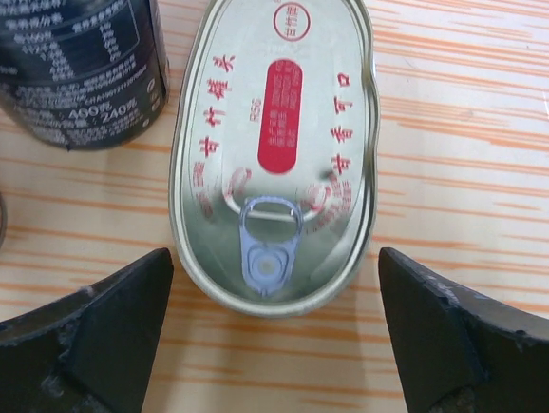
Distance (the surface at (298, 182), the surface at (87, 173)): 95 mm
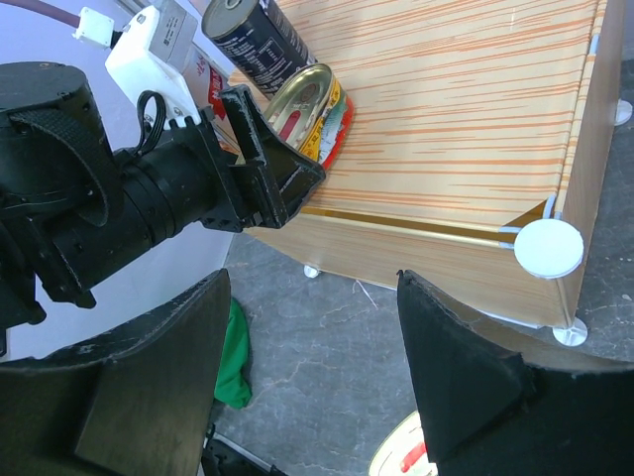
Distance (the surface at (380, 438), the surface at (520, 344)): 540 mm
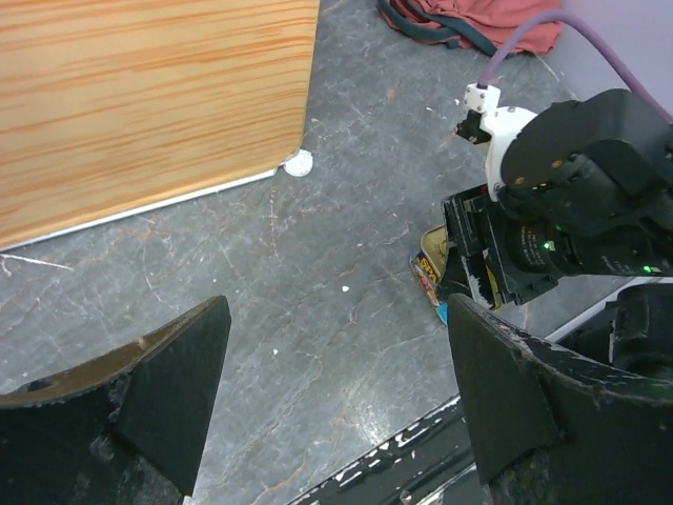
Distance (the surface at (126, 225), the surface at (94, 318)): 101 mm
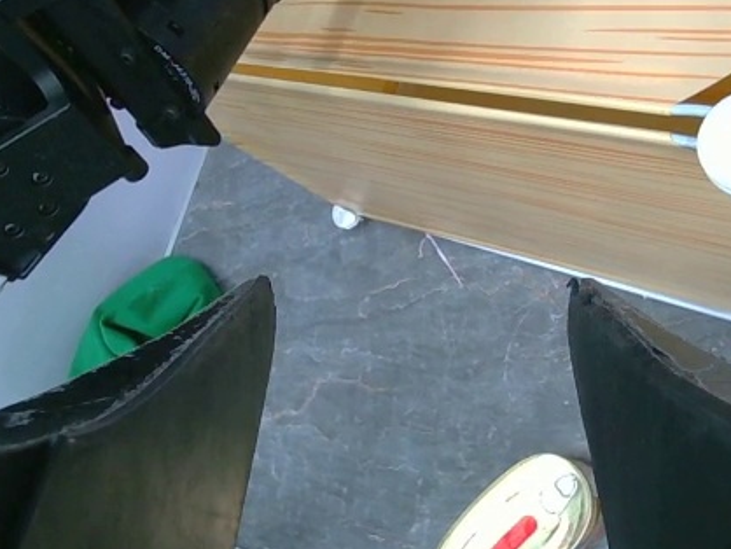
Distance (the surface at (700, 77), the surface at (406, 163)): 209 mm
